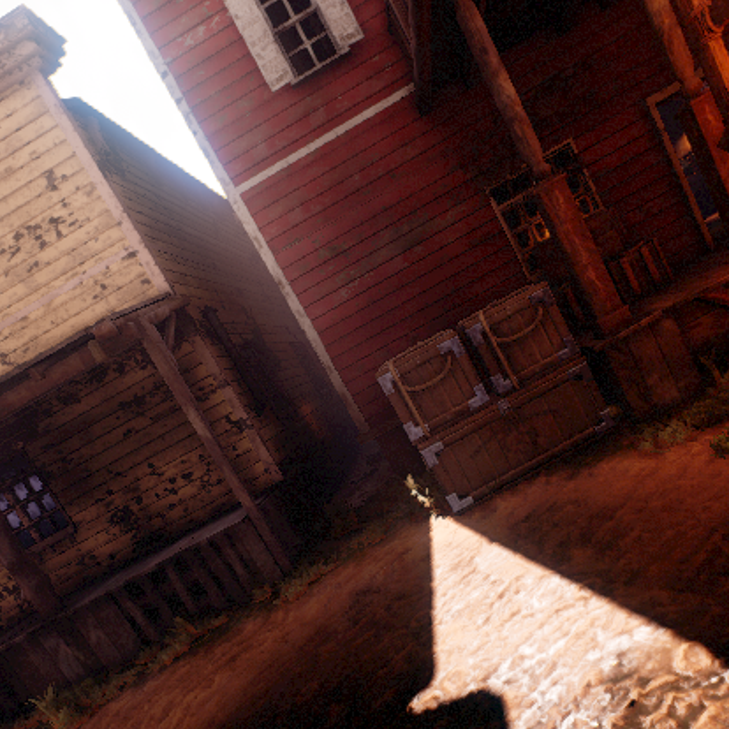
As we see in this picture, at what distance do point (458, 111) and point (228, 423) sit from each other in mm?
5692

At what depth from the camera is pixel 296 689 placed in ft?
13.5

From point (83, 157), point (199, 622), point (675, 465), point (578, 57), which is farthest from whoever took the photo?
point (83, 157)

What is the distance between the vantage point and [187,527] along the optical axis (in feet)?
29.9

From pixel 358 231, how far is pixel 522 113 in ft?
11.2

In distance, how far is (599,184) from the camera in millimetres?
8301

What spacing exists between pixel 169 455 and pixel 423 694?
6.83m

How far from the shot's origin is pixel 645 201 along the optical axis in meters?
8.22

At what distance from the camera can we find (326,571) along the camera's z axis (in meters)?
6.53

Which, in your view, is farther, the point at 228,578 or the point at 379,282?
the point at 379,282

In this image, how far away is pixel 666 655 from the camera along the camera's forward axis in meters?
2.40

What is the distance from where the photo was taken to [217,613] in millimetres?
7290

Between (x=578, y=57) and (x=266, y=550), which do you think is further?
(x=578, y=57)

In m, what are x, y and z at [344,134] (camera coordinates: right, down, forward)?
(-0.23, -3.22, 8.70)

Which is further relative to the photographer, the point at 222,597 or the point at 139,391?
the point at 139,391

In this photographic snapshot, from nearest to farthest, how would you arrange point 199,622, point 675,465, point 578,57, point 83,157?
point 675,465, point 199,622, point 578,57, point 83,157

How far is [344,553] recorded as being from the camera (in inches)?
273

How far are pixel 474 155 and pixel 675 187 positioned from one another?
117 inches

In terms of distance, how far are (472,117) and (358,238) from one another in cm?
234

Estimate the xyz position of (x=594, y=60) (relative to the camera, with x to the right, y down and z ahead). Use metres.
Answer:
(3.27, -4.20, 8.26)

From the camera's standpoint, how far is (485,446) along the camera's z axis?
5955mm

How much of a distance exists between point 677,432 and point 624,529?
4.94 feet

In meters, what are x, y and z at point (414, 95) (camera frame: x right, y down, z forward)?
(0.77, -3.73, 8.56)
